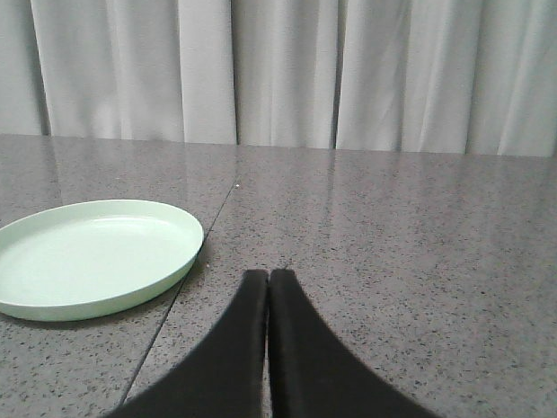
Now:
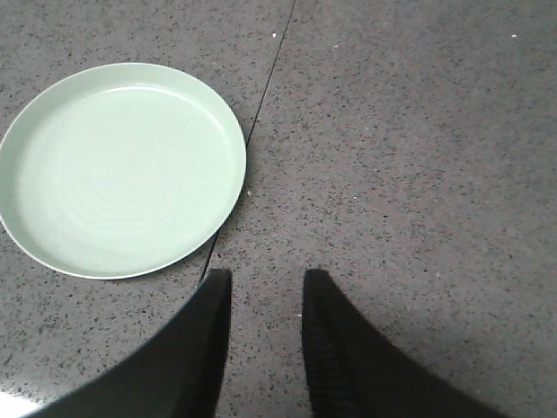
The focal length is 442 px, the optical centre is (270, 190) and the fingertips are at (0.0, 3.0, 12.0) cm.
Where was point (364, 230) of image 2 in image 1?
[315, 276]
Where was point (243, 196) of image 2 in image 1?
[202, 266]
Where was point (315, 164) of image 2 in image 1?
[264, 246]
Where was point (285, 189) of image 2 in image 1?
[240, 260]
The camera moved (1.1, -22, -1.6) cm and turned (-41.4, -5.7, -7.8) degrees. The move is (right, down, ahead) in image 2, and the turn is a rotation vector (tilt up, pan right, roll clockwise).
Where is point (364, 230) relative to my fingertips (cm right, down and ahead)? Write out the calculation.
Match in image 1: (315, 276)
Lens distortion: small
Without the rotation = (315, 276) rotated by (41.4, 5.7, 7.8) degrees = (382, -59)
Parallax in y = -59 - 230 = -289 px
Pixels from centre = -59 - 190 = -249 px
Depth = (focal length * move down - pixels from centre * move ahead) / parallax = (442 * (-22) - (-249) * (-1.6)) / (-289) = (-9724 - 398.4) / (-289) = -10122.4 / (-289) = 35.0 cm
Right of the camera = (x - centre x) * depth / focal length = (364 - 270) * 35.0 / 442 = 7.4 cm
Down from the camera = (y - centre y) * depth / focal length = (230 - 190) * 35.0 / 442 = 3.2 cm
From the fingertips = (right, down, depth) - fingertips = (7.4, 3.2, 35.0) - (0.0, 3.0, 12.0) = (7.4, 0.2, 23.0) cm
Between the fingers? no
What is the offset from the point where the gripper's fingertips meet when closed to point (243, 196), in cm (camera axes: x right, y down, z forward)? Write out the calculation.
Match in image 1: (202, 266)
Lens distortion: small
Without the rotation = (202, 266) rotated by (41.4, 5.7, 7.8) degrees = (255, -90)
Parallax in y = -90 - 196 = -286 px
Pixels from centre = -90 - 190 = -280 px
Depth = (focal length * move down - pixels from centre * move ahead) / parallax = (442 * (-22) - (-280) * (-1.6)) / (-286) = (-9724 - 448) / (-286) = -10172 / (-286) = 35.6 cm
Right of the camera = (x - centre x) * depth / focal length = (243 - 270) * 35.6 / 442 = -2.2 cm
Down from the camera = (y - centre y) * depth / focal length = (196 - 190) * 35.6 / 442 = 0.5 cm
From the fingertips = (right, down, depth) - fingertips = (-2.2, 0.5, 35.6) - (0.0, 3.0, 12.0) = (-2.2, -2.5, 23.6) cm
Between the fingers? no
